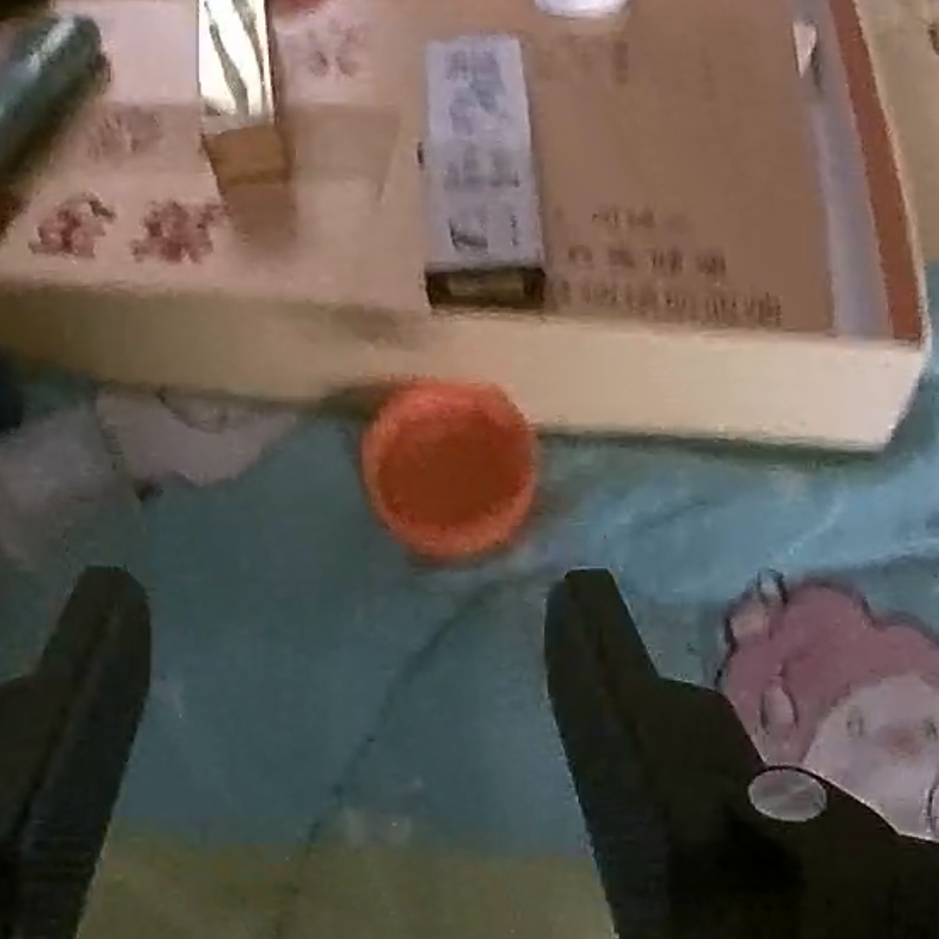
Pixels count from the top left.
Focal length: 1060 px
left or right: which way does the shallow orange-rimmed cardboard tray @ (728, 227) go to reach the orange cap @ (444, 449)?
[A] right
[B] left

B

The shallow orange-rimmed cardboard tray @ (728, 227) remains still. In the picture, must the orange cap @ (444, 449) travel down or up to get to it?
[A] down
[B] up

B

Looking at the gripper camera image, is the orange cap @ (444, 449) narrower than 0.07 m?
[A] Yes
[B] No

A

